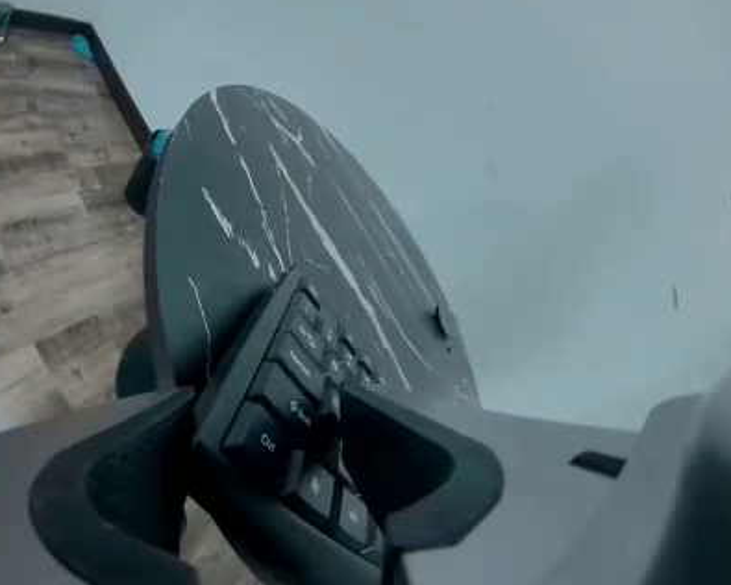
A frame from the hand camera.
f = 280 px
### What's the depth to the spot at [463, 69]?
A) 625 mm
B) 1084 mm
A

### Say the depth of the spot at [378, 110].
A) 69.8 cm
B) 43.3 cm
A

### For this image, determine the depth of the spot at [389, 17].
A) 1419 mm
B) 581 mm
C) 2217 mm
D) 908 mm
B

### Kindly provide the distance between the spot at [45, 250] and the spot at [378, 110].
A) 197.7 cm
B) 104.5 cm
B

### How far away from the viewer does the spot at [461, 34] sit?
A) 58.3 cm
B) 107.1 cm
A

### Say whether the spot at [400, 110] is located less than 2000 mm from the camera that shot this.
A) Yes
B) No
A

